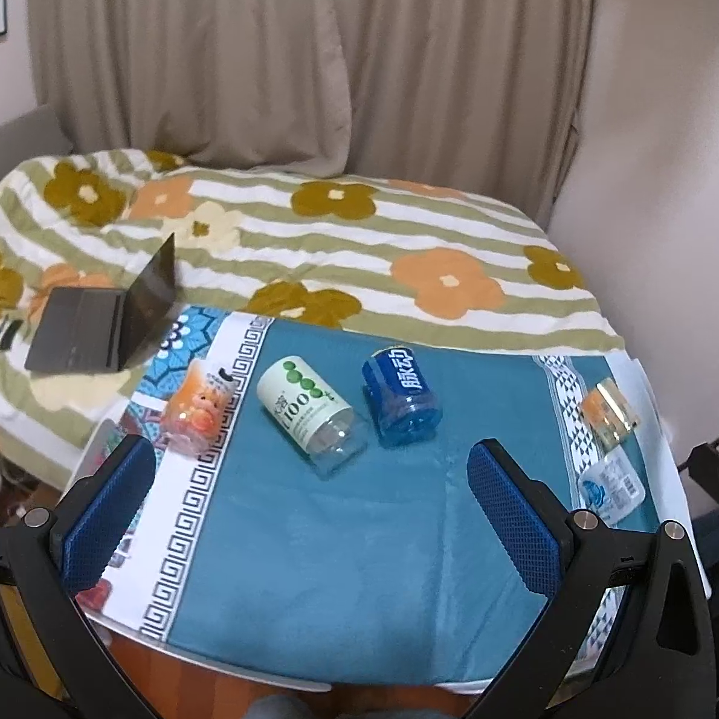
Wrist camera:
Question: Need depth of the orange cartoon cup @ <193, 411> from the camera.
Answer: Roughly 33.4cm.

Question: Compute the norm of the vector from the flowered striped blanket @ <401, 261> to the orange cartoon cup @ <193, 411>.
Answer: I get 73.3cm.

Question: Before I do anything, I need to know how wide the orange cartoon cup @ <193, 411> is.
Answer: The orange cartoon cup @ <193, 411>: about 5.4cm.

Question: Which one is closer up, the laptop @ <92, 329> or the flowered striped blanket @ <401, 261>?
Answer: The closer one is the laptop.

